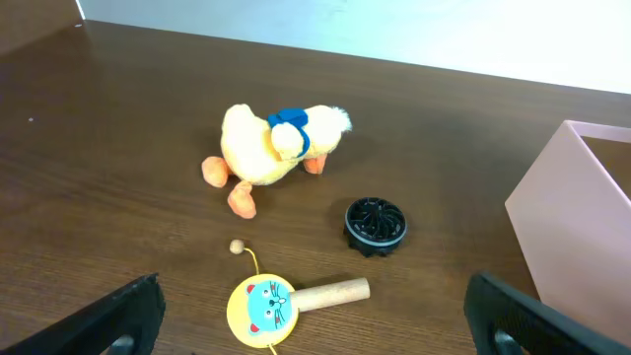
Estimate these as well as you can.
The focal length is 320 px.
Question: If the robot clears objects from right to left in the image, which does it pick first, the yellow plush duck or the black wheel toy?
Answer: The black wheel toy.

Question: Which way, left or right, should the view swing so the shot moves off the rattle and onto the black wheel toy?
Answer: Right.

Question: If a waterline drawn on the image rose steadily from its bottom edge, which of the black wheel toy or the rattle would it reach last?
Answer: The black wheel toy.

